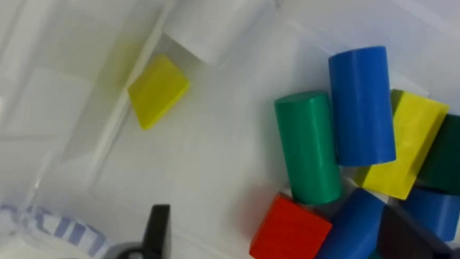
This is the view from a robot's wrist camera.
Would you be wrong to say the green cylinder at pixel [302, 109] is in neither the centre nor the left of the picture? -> no
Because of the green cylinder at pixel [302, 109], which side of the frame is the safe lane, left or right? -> left
